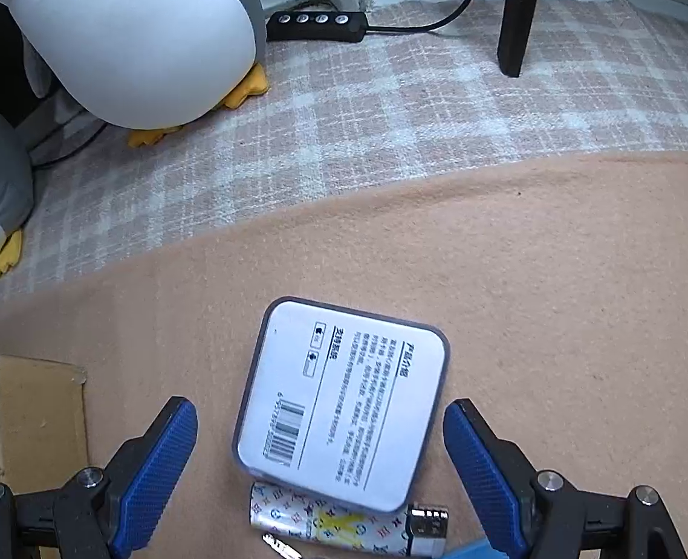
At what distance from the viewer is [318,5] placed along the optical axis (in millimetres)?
217

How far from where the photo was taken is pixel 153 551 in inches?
5.59

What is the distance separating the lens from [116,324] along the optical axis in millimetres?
183

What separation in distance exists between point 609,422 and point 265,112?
0.235 m

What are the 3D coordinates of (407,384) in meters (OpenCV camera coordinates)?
(0.021, 0.034, 0.119)

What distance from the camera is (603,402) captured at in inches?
4.76

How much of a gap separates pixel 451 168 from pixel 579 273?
0.074 meters

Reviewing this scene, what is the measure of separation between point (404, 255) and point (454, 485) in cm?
9.7

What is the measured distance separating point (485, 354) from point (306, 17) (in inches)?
8.97

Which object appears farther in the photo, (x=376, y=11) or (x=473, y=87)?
(x=376, y=11)

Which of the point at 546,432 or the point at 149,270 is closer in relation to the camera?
the point at 546,432

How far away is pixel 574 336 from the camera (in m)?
0.131

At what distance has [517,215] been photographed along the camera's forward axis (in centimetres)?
15.0

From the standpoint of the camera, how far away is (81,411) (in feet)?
0.550

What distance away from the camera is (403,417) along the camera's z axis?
0.116m

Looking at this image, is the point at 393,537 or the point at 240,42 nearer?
the point at 393,537

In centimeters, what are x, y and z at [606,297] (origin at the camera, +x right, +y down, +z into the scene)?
(11.3, 0.6, 13.2)

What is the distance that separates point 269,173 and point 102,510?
0.551 ft

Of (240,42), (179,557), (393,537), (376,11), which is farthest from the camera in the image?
(376,11)

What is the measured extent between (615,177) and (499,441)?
14.3 centimetres

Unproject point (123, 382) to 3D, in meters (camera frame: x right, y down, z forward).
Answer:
(-0.120, 0.055, 0.172)

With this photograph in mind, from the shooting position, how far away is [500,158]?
160 mm

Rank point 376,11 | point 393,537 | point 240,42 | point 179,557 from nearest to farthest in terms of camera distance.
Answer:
point 393,537
point 179,557
point 240,42
point 376,11
